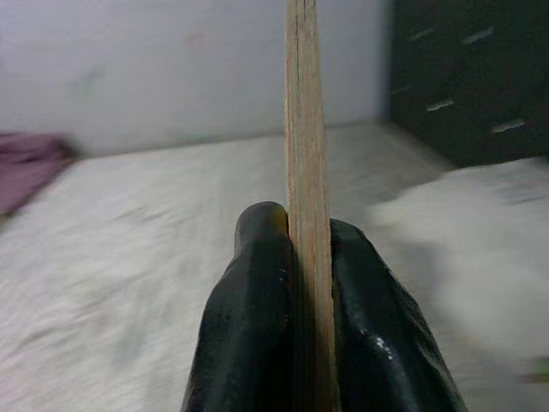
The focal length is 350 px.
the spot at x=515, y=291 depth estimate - 42.1 cm.
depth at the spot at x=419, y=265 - 58.0 cm.
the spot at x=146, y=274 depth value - 73.0 cm.
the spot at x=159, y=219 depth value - 91.9 cm.
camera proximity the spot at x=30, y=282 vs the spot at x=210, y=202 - The spot at x=30, y=282.
